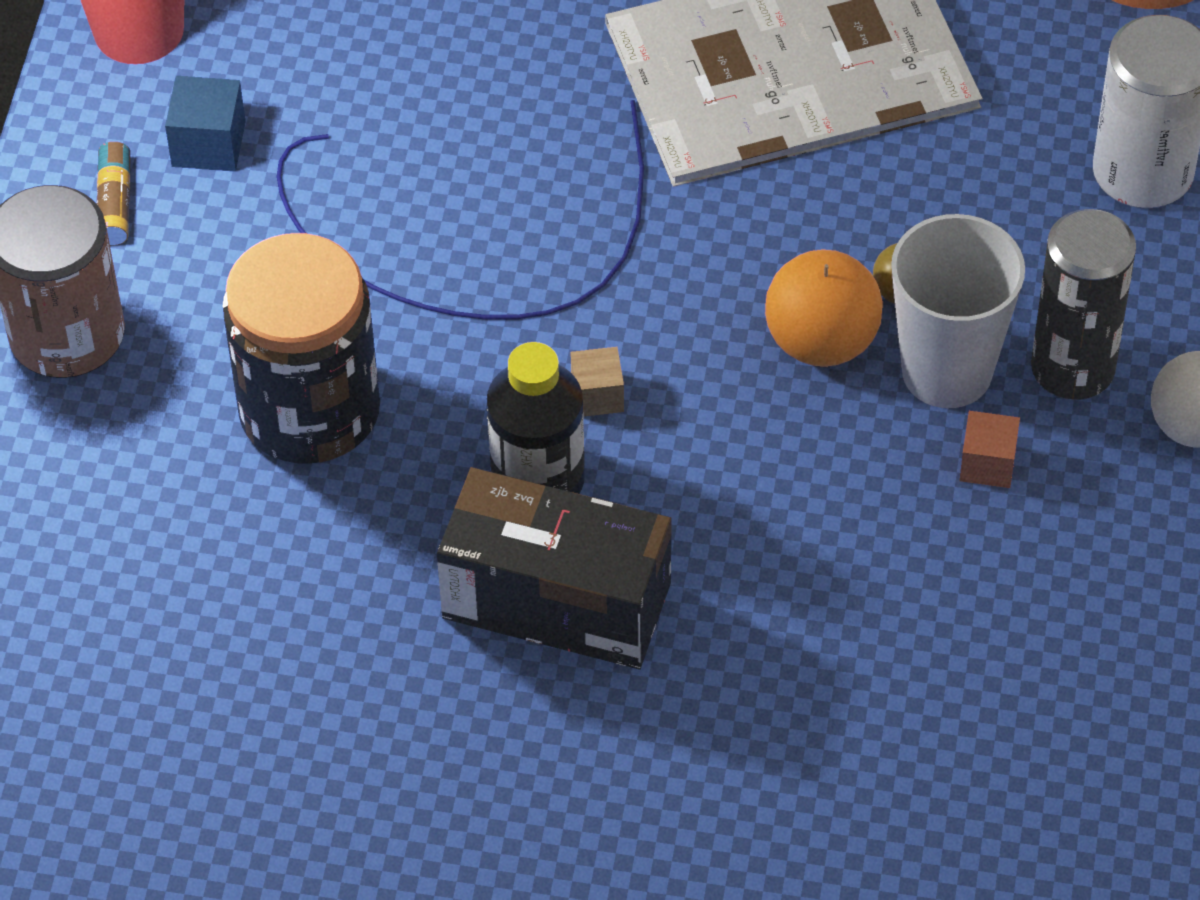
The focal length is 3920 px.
Between the spot at pixel (228, 223) and the spot at pixel (89, 9), what's the distance? Give it in cm. Roughly is fine. Answer in a sentence.
Answer: I'd say 18cm.
Please tell me the depth of the can at pixel (58, 282) as seen from the camera. Give it in cm. Roughly is fine. Tell me briefly.
Answer: Close to 239cm.
Give me the depth of the battery at pixel (114, 189). Give it in cm. Roughly is fine. Tell me briefly.
Answer: Maybe 253cm.
Q: distance between the battery at pixel (114, 189) and the can at pixel (58, 282)? Give it in cm. Roughly is fine. Tell me briefly.
Answer: About 16cm, straight-line.
depth from camera for the block at pixel (989, 449)
Give it in cm. Roughly is fine. Tell me briefly.
Answer: Estimated at 239cm.
distance from the spot at pixel (583, 440) to the cup at pixel (954, 305)? Give it in cm. Roughly is fine. Tell me briefly.
Answer: Looks like 26cm.
